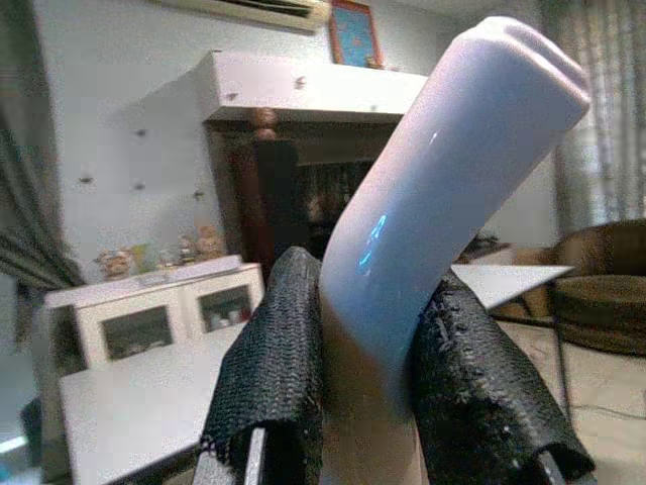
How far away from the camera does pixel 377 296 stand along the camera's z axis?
0.230ft

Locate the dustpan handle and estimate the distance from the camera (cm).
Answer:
(424, 223), 6.8 cm

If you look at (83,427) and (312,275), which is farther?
(83,427)

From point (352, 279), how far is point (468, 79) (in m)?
0.04

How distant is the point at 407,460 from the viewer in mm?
83

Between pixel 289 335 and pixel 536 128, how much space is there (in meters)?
0.05

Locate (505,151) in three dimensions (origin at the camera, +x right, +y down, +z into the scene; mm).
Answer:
(30, -14, 66)

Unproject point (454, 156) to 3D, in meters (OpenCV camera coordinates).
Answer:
(0.021, -0.014, 0.066)

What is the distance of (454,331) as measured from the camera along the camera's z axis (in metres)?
0.06

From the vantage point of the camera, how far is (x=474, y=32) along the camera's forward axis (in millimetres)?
66

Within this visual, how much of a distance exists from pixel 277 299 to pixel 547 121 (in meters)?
0.05

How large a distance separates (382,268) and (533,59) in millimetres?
40

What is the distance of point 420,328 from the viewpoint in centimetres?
7.0

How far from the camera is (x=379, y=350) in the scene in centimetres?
7.2

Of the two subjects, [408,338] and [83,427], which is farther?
[83,427]

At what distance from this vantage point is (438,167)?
67 millimetres

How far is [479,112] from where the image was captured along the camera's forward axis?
6.4 cm

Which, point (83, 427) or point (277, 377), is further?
point (83, 427)
